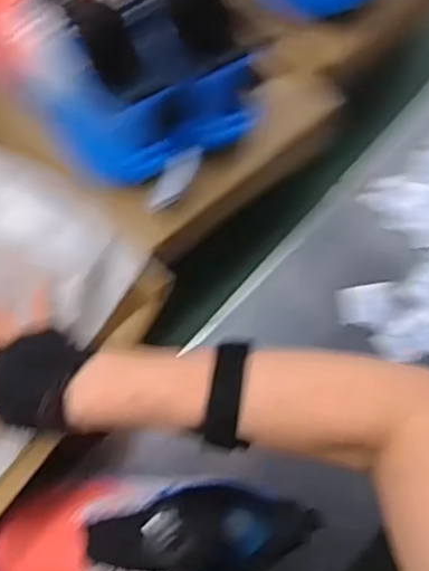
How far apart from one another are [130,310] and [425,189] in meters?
0.34

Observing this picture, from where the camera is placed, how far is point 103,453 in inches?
21.97

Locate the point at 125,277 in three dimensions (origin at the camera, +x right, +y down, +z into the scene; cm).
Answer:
(-7.2, -0.5, 51.1)

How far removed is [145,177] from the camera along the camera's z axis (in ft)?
1.80

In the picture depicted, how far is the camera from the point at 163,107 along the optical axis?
19.01 inches

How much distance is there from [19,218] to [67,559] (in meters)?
0.26

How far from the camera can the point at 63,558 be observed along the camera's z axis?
1.526ft

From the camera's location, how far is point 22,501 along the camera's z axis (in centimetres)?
53.1

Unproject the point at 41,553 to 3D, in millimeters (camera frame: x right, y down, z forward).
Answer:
(-133, 209, 466)

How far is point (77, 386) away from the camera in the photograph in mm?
389

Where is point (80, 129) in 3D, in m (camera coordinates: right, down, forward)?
(-0.106, -0.119, 0.512)

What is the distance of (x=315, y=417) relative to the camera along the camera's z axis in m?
0.36

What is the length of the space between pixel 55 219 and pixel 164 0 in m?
0.18

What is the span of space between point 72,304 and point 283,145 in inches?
9.75

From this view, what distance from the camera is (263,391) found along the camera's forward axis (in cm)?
37.3

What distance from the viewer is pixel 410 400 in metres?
0.34
